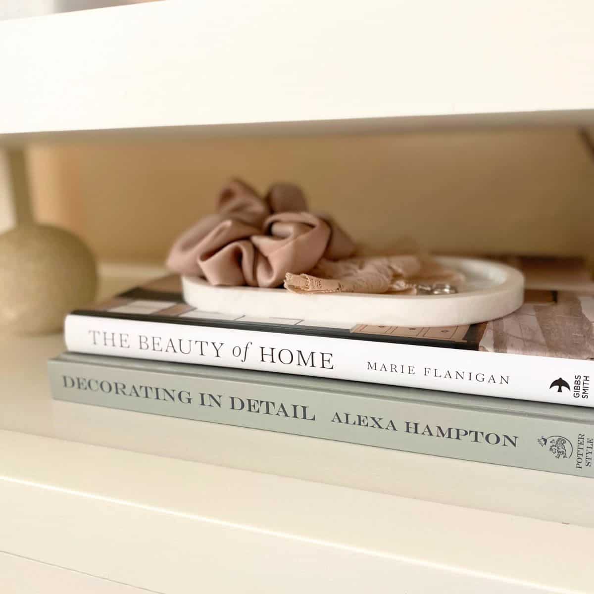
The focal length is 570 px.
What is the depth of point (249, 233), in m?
0.46
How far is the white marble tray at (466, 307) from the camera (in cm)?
40.5
